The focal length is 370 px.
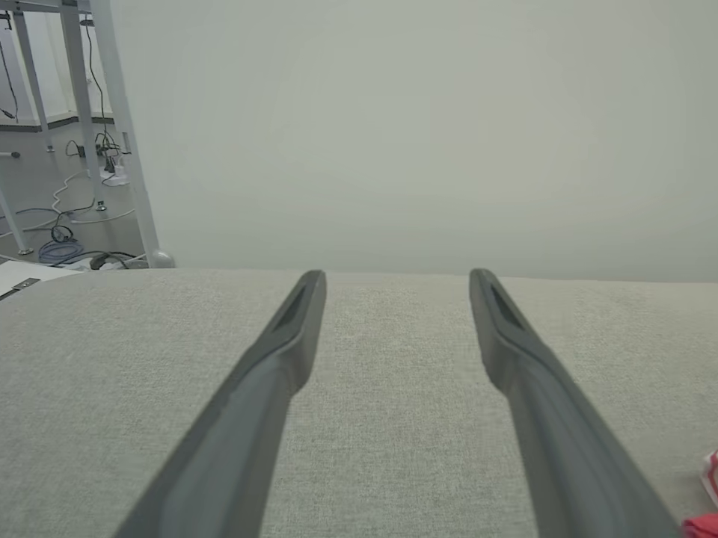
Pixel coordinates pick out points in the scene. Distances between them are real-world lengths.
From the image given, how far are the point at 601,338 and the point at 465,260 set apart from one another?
0.356m

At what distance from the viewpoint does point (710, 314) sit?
0.394 meters

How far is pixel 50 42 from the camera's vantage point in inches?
85.53

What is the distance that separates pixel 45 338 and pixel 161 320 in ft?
0.306

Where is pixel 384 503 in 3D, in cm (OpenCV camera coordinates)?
(1.4, 13.4, 20.9)

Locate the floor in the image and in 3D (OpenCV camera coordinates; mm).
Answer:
(103, 235), at (-873, -115, 1278)

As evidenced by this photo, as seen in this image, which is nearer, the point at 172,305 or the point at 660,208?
the point at 172,305

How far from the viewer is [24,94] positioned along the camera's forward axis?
2.105 metres

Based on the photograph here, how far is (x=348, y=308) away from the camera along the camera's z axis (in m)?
0.366

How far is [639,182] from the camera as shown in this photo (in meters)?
0.591

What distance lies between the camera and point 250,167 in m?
0.601

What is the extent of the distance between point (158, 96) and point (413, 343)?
528mm

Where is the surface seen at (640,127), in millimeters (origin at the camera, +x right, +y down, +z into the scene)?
(453, -228, 542)

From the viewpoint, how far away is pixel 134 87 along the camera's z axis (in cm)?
54.2

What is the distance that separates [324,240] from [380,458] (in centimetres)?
47.6

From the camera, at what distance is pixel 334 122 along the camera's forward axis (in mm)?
557

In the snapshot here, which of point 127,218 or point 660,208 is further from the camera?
point 127,218

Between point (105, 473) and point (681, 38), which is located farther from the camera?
point (681, 38)
